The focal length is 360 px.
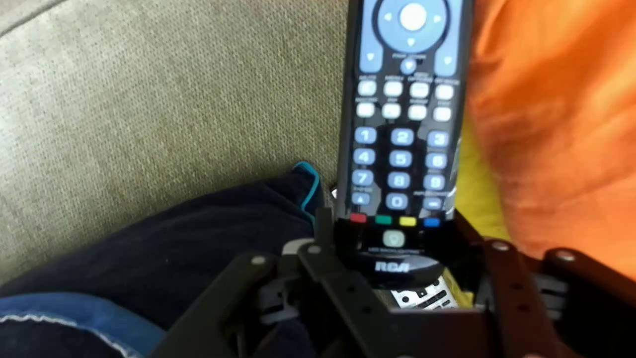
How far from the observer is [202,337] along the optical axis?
0.09m

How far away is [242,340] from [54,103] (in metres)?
0.29

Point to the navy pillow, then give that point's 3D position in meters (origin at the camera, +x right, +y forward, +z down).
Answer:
(198,229), at (-0.077, 0.232, 0.030)

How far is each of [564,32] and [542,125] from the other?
3.9 centimetres

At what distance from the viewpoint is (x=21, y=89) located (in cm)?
28.6

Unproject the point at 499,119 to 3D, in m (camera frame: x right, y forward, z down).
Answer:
(0.087, 0.177, -0.030)

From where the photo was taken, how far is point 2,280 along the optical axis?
0.33m

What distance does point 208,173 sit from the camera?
31.2 centimetres

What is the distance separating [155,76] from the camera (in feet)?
0.95

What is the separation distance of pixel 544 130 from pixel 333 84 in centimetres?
17.6

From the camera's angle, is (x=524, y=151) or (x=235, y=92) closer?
(x=524, y=151)

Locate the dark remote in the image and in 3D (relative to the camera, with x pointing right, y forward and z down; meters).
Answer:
[402,149], at (0.031, 0.138, -0.012)

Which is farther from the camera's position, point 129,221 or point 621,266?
point 129,221

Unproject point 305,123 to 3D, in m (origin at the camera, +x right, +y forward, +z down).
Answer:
(-0.012, 0.309, -0.050)

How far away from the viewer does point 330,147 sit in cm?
31.7

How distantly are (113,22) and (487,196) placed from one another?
297 mm

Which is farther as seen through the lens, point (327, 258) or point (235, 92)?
point (235, 92)

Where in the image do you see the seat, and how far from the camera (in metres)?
(208,105), 0.298 metres

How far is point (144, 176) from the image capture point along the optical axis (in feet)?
1.01

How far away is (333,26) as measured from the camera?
29.2cm
